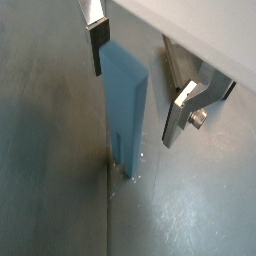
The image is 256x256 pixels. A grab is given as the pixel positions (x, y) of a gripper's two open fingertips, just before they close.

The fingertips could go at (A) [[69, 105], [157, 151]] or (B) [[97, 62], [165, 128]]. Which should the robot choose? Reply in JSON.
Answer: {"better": "B", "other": "slips"}

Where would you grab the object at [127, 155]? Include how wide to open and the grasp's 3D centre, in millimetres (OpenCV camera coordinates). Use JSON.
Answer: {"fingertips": [[92, 67], [160, 133]], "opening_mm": 82, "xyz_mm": [-2, -20, 139]}

